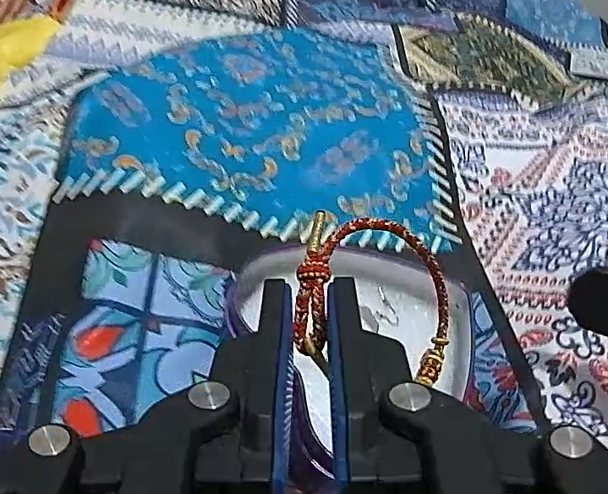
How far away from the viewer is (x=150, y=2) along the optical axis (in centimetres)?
48.1

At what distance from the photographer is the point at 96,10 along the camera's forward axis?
0.463 metres

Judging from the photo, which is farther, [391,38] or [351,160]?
[391,38]

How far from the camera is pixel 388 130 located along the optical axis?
31.1 centimetres

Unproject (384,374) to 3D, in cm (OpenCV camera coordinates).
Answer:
(1.4, 2.3, 9.0)

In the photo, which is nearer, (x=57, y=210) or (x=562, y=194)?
(x=57, y=210)

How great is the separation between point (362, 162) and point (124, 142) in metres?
0.132

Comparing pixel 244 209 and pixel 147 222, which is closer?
pixel 147 222

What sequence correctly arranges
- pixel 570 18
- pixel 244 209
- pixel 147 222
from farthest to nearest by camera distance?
pixel 570 18
pixel 244 209
pixel 147 222

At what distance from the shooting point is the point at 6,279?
21.3 cm

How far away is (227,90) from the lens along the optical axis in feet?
0.982

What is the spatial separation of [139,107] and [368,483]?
237mm

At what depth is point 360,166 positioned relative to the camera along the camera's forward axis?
29.3cm

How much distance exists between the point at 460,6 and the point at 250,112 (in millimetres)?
491

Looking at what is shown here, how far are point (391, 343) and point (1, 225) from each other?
0.210 meters

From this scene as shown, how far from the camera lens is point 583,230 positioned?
249 millimetres

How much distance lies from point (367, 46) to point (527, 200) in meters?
0.227

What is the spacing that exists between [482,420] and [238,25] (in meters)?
0.493

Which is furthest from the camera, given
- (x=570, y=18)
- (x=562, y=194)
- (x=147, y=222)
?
(x=570, y=18)

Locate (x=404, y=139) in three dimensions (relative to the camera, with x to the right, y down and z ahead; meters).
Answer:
(0.062, -0.065, 0.308)

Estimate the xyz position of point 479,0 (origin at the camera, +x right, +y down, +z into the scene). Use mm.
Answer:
(255, -349, 658)

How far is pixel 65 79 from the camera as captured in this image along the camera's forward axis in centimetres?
37.5

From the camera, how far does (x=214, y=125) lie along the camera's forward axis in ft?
0.912
